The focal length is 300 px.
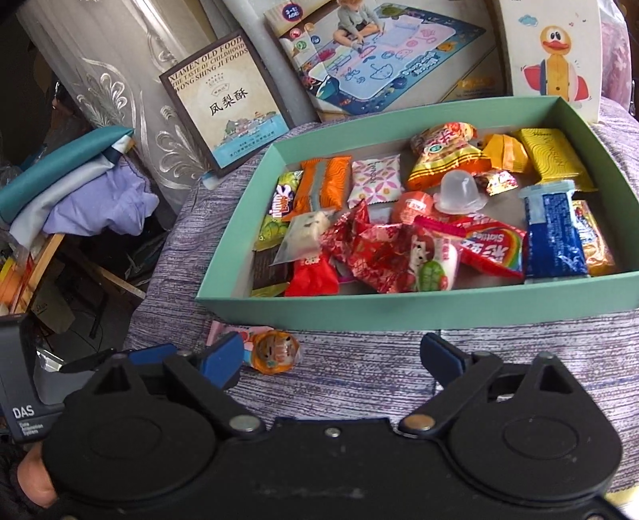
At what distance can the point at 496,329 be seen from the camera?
0.190m

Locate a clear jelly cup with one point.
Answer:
(459, 194)

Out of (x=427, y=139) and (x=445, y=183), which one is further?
(x=427, y=139)

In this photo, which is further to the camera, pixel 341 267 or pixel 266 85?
pixel 266 85

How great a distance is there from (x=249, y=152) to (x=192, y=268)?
0.821ft

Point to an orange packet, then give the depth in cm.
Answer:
(324, 182), 32.3 cm

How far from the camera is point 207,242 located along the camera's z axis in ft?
1.176

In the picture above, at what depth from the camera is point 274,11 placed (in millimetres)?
306

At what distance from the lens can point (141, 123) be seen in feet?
1.334

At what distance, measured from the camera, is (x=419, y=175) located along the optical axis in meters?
0.271

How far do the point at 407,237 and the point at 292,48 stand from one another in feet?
1.150

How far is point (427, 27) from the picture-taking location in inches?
11.60

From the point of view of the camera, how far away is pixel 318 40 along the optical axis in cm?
34.4

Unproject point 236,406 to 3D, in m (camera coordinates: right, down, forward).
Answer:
(-0.022, 0.033, 0.060)

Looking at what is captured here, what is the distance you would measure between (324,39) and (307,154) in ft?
0.606

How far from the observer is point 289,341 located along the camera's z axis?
0.765 feet

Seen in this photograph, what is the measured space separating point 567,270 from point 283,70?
47.4cm

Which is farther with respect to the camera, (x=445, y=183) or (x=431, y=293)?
(x=445, y=183)

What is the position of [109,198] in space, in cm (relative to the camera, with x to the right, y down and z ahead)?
(-31.2, -9.2, 32.4)

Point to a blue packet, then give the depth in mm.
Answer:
(553, 236), 170 mm

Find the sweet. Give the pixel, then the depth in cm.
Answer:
(276, 352), 23.2 cm

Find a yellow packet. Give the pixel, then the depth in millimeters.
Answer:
(555, 158), 218 millimeters
